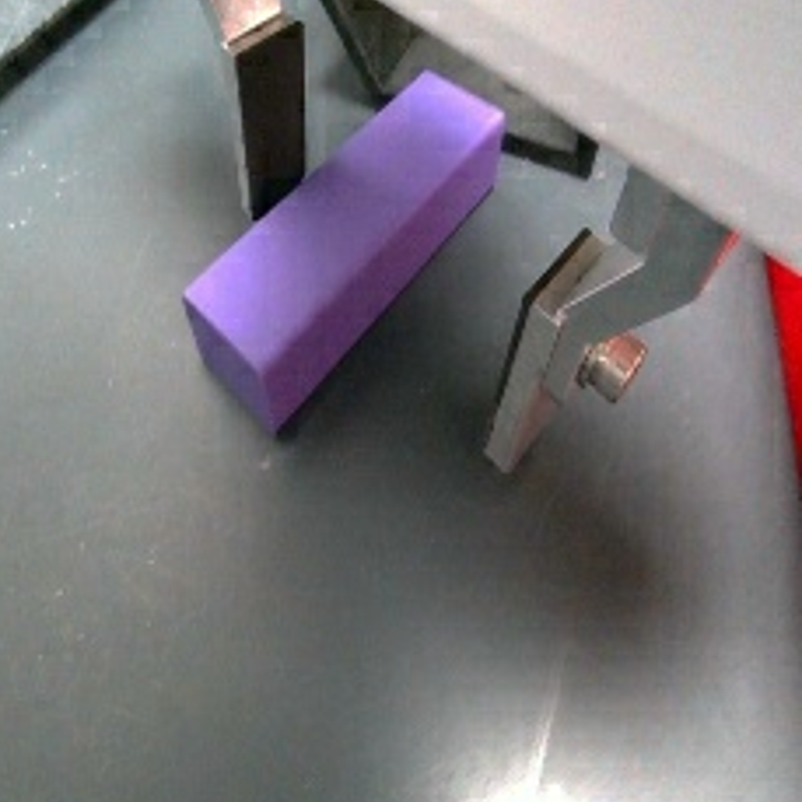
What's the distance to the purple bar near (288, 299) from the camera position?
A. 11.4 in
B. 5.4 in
B
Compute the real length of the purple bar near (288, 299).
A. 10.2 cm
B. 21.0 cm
A
